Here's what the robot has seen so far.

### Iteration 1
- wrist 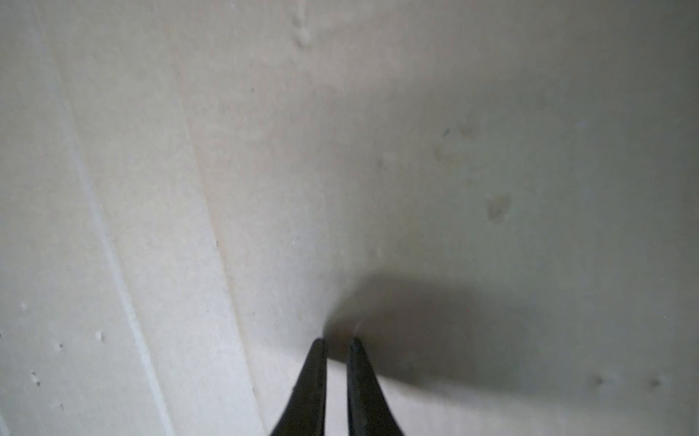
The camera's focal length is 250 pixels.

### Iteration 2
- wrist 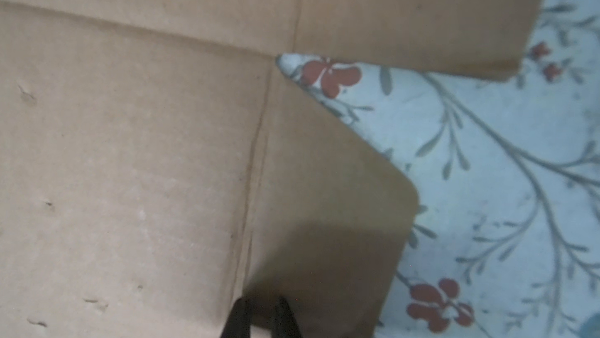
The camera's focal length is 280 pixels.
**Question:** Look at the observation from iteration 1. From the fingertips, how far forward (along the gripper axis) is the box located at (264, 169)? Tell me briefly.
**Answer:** Around 0.024 m to go.

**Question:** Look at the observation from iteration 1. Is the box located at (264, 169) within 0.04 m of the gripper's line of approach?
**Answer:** Nope

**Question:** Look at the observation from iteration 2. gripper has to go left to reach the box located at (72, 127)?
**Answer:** Yep

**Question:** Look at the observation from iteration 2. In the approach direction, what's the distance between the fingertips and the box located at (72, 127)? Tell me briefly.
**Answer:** Close to 0.025 m.

